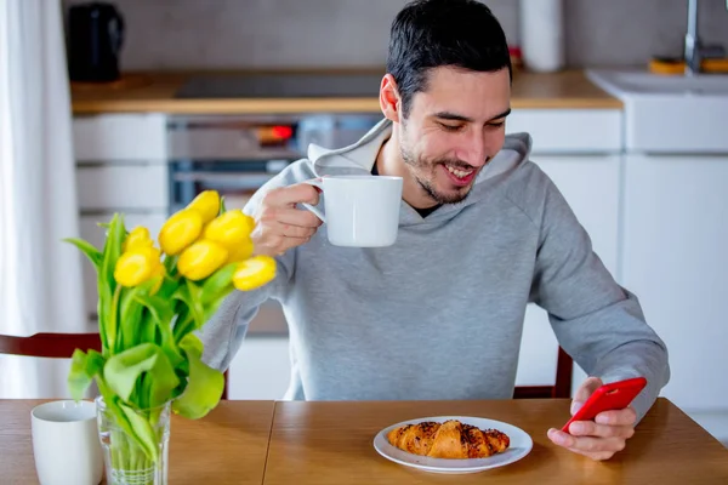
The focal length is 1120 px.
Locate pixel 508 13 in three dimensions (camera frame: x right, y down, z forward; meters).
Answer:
(0.46, -0.73, 3.60)

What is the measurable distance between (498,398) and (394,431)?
0.48 metres

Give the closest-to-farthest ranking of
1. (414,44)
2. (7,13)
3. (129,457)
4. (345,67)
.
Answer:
(129,457)
(414,44)
(7,13)
(345,67)

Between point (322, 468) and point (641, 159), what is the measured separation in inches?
75.1

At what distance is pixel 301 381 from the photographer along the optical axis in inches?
71.6

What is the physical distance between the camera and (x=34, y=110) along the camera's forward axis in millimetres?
2688

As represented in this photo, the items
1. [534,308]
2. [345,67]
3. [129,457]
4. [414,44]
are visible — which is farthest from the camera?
[345,67]

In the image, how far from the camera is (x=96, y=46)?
323cm

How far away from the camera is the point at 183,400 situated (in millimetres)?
1109

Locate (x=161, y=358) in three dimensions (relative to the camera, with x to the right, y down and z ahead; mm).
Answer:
(-188, 108, 1047)

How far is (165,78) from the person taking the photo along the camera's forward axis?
3463 mm

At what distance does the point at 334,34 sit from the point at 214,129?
31.4 inches

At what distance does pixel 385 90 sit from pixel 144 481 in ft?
2.66

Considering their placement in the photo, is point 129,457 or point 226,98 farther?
point 226,98

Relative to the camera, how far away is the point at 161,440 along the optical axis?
3.61 ft

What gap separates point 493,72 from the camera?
5.22ft

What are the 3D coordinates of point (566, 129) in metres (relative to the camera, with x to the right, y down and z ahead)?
(0.53, -0.30, 2.96)

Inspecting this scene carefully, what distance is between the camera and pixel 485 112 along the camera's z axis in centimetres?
158

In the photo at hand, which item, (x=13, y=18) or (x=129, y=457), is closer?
(x=129, y=457)

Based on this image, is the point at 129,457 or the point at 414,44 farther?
the point at 414,44

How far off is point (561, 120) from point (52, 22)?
1.31 meters

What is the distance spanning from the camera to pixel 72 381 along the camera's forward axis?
1.07 meters

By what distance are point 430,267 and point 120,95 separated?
1.57 m
